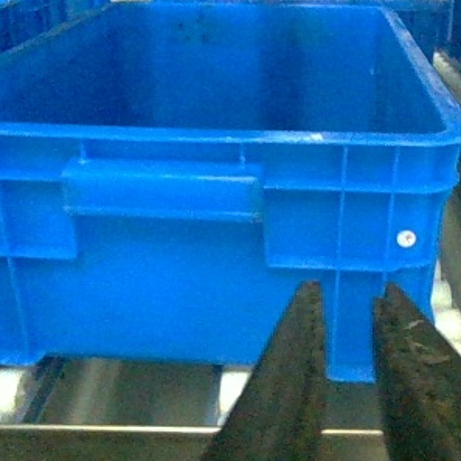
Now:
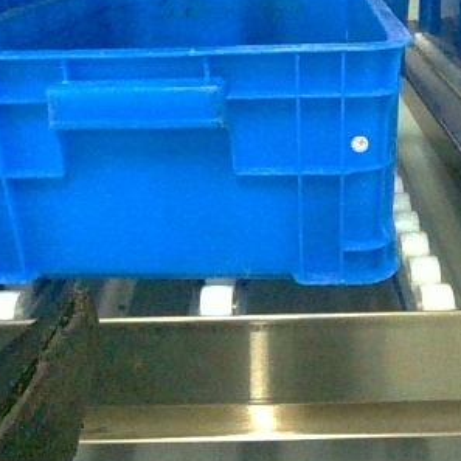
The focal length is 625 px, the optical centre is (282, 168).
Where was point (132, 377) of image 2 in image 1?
out of view
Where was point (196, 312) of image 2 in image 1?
[214, 405]
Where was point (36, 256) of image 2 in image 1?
[41, 335]
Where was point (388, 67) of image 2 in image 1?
[444, 161]
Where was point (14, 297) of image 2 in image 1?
[17, 377]
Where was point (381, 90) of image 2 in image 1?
[434, 186]
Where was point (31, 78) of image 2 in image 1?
[45, 155]
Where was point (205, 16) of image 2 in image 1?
[222, 42]
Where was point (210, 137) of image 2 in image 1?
[241, 226]
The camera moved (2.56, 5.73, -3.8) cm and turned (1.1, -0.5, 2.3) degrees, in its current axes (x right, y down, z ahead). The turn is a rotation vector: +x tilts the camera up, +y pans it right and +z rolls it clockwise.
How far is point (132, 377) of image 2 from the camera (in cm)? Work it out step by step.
Match in image 1: out of view, so can't triangulate
Depth by eye ~ 36.6 cm
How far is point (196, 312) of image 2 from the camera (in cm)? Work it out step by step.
Match in image 1: (214, 405)
Lens distortion: small
Without the rotation = (214, 405) rotated by (-1.1, 0.5, -2.3) degrees = (229, 421)
Parallax in y = 421 - 312 = 109 px
Pixels from centre = 421 - 168 = 253 px
Depth = (focal length * move down - pixels from centre * move ahead) / parallax = (625 * 5.73 - 253 * (-3.8)) / 109 = (3581.25 - (-961.4)) / 109 = 4542.65 / 109 = 41.7 cm
